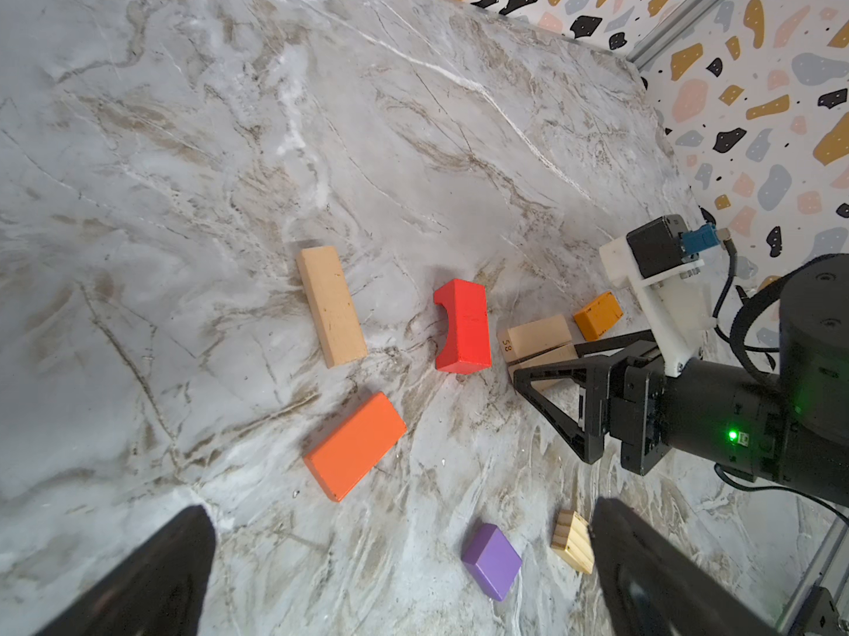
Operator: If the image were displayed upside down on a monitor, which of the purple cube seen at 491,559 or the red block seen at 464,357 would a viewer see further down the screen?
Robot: The red block.
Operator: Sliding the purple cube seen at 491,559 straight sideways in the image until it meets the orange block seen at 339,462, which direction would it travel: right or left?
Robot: Left.
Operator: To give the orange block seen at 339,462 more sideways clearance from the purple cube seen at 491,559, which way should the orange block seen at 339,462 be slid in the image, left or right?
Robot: Left.
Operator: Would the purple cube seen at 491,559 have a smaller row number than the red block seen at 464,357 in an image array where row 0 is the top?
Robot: No.
